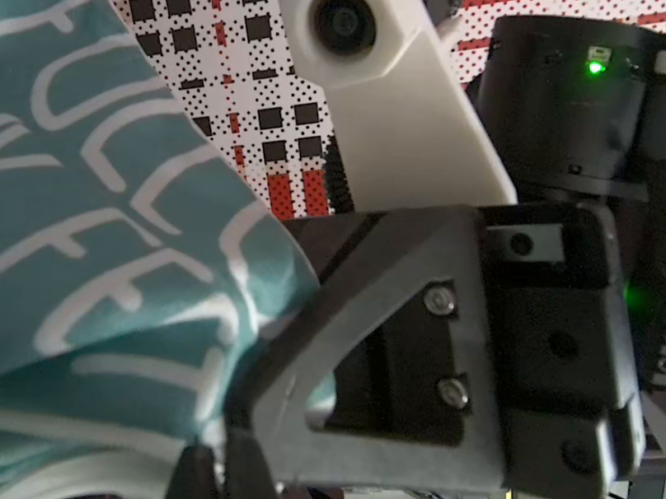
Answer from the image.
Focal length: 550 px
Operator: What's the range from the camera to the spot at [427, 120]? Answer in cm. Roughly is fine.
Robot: 17 cm
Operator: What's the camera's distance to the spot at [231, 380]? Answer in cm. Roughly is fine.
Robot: 11 cm
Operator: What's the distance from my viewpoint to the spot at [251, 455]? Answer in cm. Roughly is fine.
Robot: 9 cm
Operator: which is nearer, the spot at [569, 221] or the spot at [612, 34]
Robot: The spot at [569, 221]
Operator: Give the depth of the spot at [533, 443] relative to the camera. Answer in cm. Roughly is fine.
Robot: 16 cm
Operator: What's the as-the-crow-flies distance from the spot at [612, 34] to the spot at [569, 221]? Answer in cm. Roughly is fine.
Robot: 9 cm
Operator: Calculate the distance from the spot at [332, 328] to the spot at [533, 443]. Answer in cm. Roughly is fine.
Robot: 6 cm
